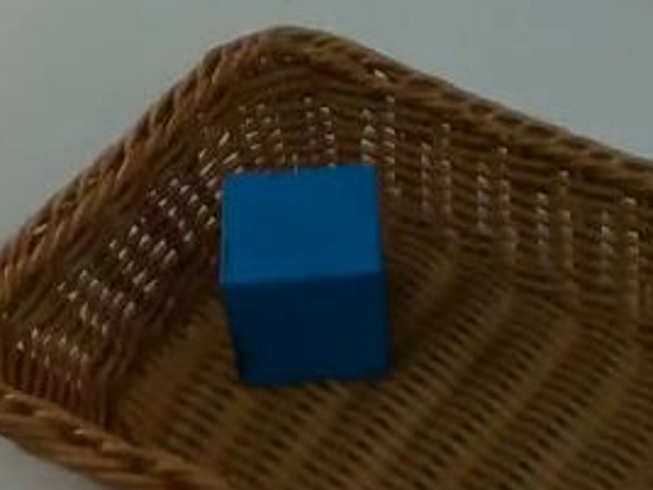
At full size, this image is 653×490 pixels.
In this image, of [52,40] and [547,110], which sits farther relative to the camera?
[52,40]

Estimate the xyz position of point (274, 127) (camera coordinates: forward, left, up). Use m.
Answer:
(0.549, 0.019, 0.042)

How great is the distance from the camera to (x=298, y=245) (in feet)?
1.533

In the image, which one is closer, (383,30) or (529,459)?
(529,459)

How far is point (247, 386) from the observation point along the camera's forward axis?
0.501 metres

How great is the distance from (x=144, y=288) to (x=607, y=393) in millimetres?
163

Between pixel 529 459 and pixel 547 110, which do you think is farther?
pixel 547 110

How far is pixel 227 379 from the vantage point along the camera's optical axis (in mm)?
505

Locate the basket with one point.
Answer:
(113, 435)

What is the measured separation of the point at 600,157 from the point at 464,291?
0.072m

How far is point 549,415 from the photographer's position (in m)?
0.481

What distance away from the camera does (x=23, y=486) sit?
0.486m

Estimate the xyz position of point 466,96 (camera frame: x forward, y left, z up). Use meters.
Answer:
(0.514, -0.048, 0.051)

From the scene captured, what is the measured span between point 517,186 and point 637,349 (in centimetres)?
6.9

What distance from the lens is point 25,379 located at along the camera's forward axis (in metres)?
0.479

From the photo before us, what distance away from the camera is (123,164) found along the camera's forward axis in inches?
20.03

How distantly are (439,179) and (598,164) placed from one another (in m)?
0.064

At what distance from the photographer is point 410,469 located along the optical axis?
0.470 m
